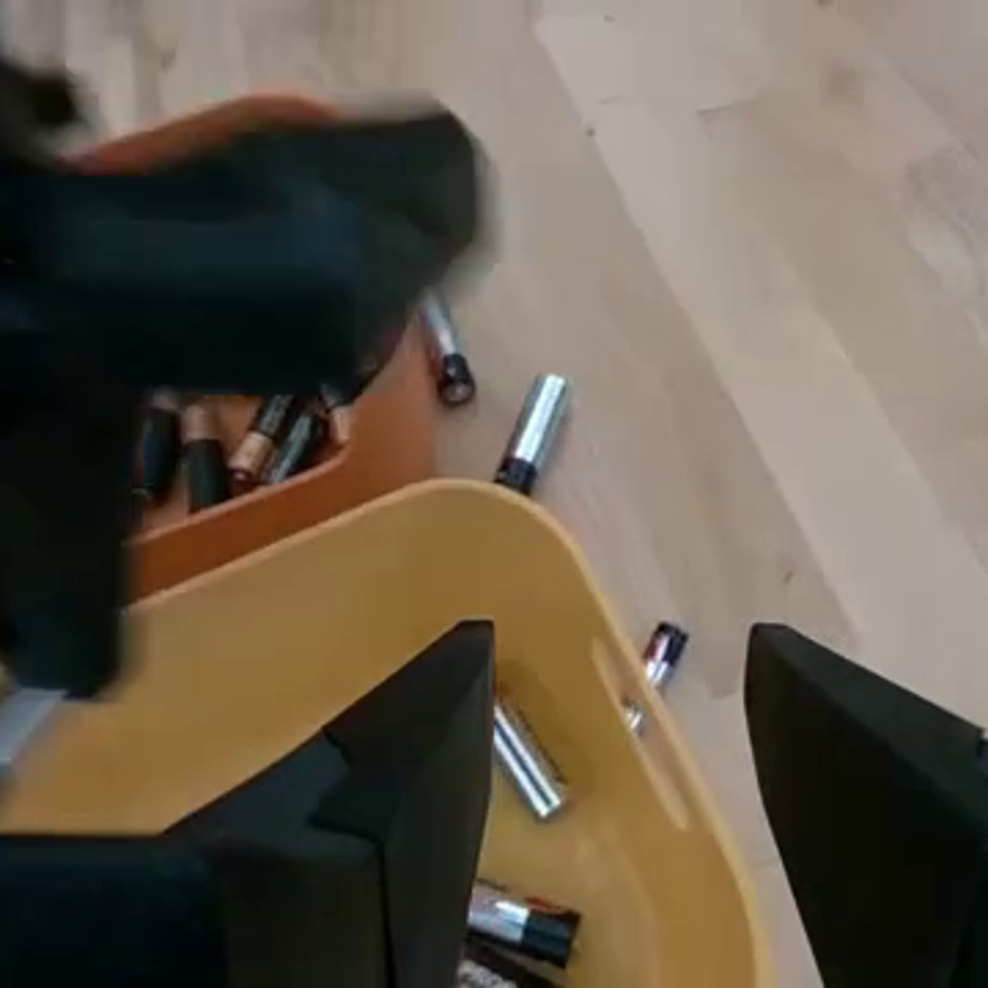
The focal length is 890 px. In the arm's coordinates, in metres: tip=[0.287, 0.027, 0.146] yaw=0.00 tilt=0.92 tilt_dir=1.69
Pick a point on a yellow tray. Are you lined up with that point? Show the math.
Yellow tray: at (402, 594)
Where the gripper would land if it went straight down: (666, 807)
Error right in the image ≈ -0.067 m
Error up in the image ≈ 0.060 m
Image right, in the arm's axes = (cos(yaw), sin(yaw)) = (cos(0.00), sin(0.00)) = (1.000, 0.000)
Image up, in the arm's axes = (-sin(yaw), cos(yaw)) = (0.000, 1.000)
Move = error right * image right + error up * image up = -0.067 * (1.000, 0.000) + 0.060 * (0.000, 1.000) = (-0.067, 0.060) m
Goal = tip + move = (0.287, 0.027) + (-0.067, 0.060) = (0.220, 0.087) m
Distance to move = sqrt((-0.067)^2 + 0.060^2) = 0.090 m
Lined up (within 0.02 m)? 0.090 >= 0.02, so no
